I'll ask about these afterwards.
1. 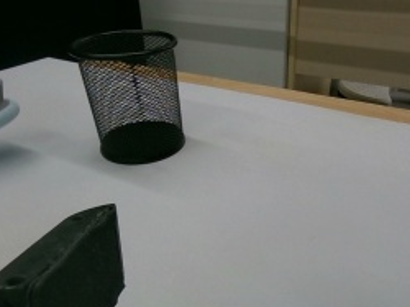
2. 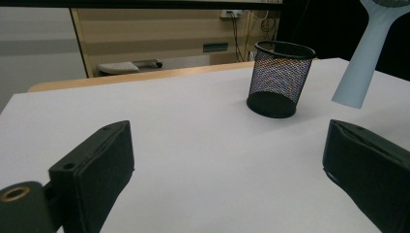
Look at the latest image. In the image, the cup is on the right.
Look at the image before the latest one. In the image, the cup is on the left.
